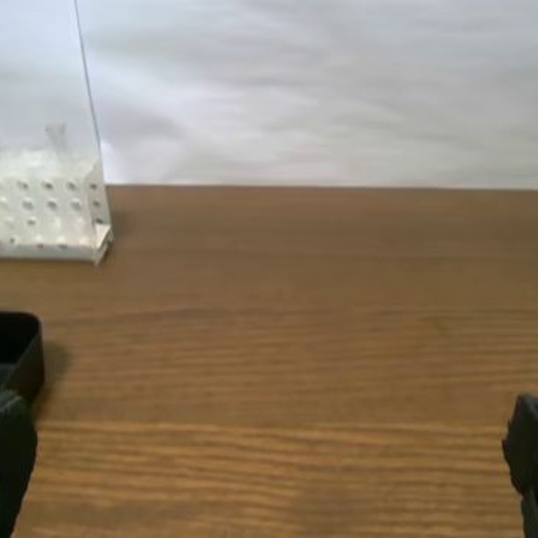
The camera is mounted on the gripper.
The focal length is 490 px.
[request] From the tips of the fingers, how far is it to the white perforated rack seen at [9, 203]?
[reply] approx. 42.4 centimetres
